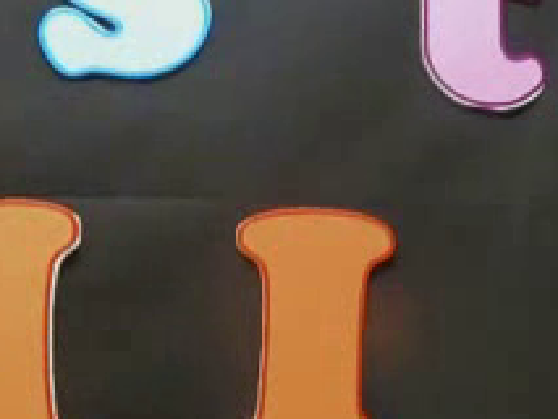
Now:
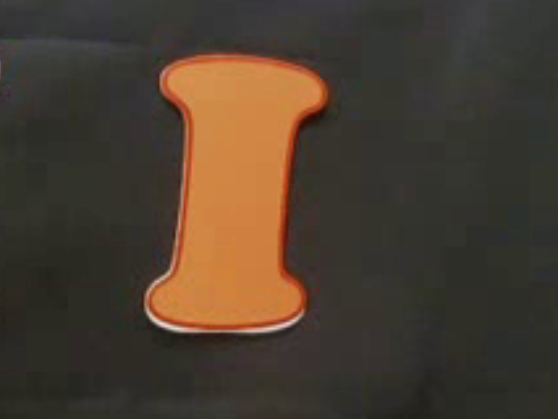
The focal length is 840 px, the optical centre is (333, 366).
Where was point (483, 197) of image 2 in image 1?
[550, 328]
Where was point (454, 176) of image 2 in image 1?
[521, 310]
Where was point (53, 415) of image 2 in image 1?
out of view
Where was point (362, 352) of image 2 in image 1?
out of view
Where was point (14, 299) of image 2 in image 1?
out of view
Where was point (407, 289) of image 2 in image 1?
out of view
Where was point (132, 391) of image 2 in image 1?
out of view
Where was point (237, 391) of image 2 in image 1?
out of view
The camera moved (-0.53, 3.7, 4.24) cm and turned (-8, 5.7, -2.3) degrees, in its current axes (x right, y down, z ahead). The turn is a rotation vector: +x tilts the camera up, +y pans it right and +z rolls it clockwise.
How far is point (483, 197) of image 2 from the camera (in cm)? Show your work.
Match in image 1: (550, 328)
Lens distortion: too large to triangulate
Depth ≈ 87.6 cm
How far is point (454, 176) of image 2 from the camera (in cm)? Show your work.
Match in image 1: (521, 310)
Lens distortion: too large to triangulate
Depth ≈ 86.0 cm
